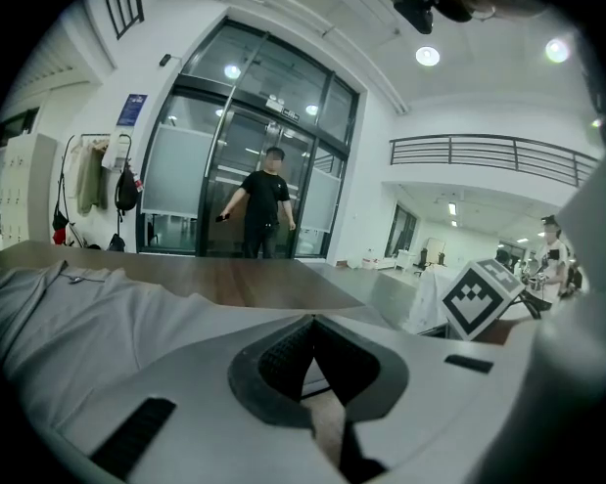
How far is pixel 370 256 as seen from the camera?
11.613ft

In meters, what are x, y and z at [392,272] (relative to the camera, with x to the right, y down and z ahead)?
(2.626, 0.906, 3.920)

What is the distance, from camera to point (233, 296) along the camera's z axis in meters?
0.286

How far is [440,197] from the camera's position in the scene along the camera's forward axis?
3160 millimetres

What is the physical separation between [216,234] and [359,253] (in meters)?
3.153

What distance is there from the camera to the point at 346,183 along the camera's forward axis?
2981mm

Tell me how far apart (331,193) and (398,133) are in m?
2.732

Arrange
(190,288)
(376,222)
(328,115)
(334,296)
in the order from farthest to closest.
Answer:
(376,222)
(328,115)
(334,296)
(190,288)

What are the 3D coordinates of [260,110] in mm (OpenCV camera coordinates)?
(-681, -2054, 1836)

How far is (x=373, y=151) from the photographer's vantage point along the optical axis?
2.954m

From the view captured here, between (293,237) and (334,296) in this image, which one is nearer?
(334,296)

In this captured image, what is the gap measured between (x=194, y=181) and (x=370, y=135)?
11.933 ft

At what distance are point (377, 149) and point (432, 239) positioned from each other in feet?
15.078

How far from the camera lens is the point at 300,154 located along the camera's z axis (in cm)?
244.2

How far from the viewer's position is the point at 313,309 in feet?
0.979

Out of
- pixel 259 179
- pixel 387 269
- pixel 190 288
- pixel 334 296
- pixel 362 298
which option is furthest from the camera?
pixel 387 269

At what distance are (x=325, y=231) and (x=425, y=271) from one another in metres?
2.375

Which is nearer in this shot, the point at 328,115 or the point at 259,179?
the point at 259,179

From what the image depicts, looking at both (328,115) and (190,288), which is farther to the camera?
(328,115)

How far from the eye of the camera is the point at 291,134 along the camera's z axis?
2.238 meters

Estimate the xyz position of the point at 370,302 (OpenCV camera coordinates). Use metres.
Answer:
(0.985, 0.897, 1.965)

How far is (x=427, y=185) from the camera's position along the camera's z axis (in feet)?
8.435

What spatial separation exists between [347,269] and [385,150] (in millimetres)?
3227
